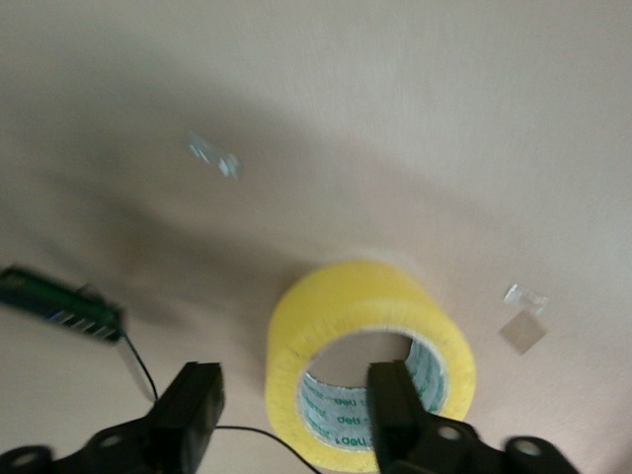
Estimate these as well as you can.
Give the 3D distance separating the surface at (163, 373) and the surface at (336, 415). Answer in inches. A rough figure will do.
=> 4 inches.
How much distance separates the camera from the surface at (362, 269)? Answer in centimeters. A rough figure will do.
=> 21 centimeters.
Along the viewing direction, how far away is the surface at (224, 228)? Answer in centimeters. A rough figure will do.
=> 21 centimeters.
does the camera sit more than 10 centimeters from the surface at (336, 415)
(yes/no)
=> Yes.
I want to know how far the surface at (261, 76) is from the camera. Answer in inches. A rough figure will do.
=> 7 inches.
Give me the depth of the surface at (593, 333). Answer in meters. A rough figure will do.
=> 0.26 meters.
